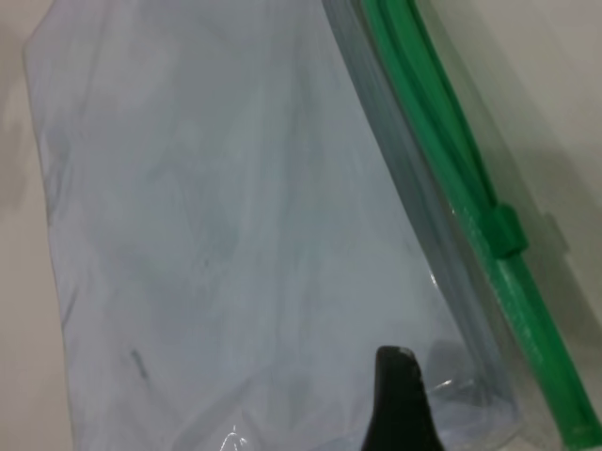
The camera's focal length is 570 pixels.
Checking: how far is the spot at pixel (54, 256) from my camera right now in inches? 12.9
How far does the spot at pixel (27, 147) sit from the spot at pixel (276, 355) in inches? 9.7
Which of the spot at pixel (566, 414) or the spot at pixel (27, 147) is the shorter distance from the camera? spot at pixel (566, 414)
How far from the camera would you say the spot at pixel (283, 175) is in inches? 8.4
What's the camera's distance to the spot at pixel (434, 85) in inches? 6.3
